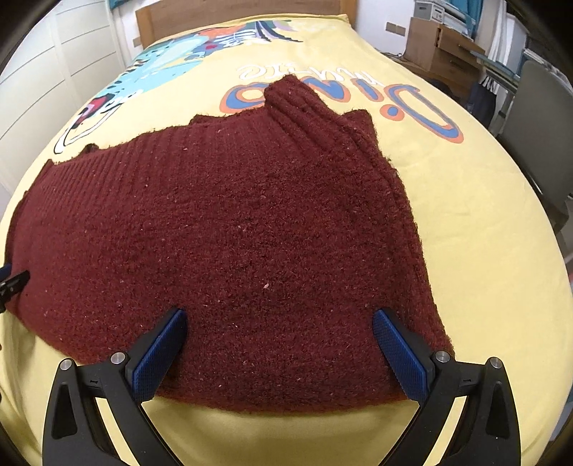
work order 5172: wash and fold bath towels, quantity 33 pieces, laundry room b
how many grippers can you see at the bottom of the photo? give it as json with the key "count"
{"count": 2}

What's the camera depth reading for the sweater at pixel (233, 233)?
11.1 cm

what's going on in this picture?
a folded knit garment is lying on a bed with a printed cartoon sheet, with two black and blue grippers in front of it.

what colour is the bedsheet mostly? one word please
yellow

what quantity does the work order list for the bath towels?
the work order lists 33 pieces.

